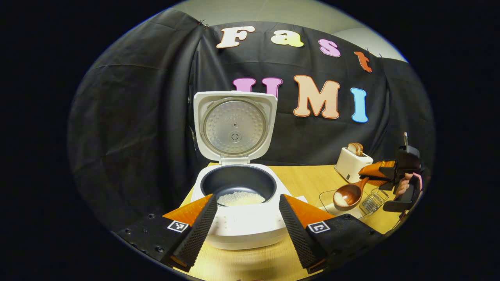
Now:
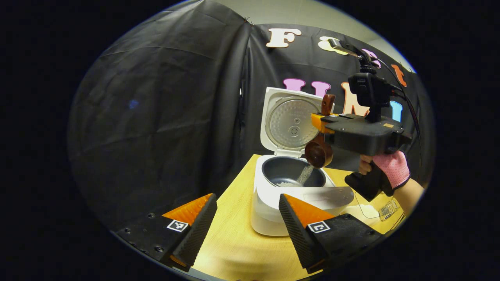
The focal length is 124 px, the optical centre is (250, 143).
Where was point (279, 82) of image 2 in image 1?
[229, 84]
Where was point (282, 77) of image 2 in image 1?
[232, 77]
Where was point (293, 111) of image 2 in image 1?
[229, 114]
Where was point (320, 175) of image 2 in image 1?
[271, 181]
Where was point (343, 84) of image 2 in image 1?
[295, 77]
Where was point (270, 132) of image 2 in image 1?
[208, 141]
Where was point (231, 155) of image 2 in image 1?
[187, 167]
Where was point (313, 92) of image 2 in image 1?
[263, 89]
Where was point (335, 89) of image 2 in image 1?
[287, 84]
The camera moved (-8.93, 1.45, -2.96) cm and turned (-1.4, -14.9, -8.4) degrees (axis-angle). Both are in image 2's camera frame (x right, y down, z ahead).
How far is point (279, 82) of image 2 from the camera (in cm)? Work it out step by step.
In image 1: (229, 84)
Lens distortion: too large to triangulate
Depth by eye ≈ 69.9 cm
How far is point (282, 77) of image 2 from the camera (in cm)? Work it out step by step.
In image 1: (232, 77)
Lens distortion: too large to triangulate
Depth by eye ≈ 67.8 cm
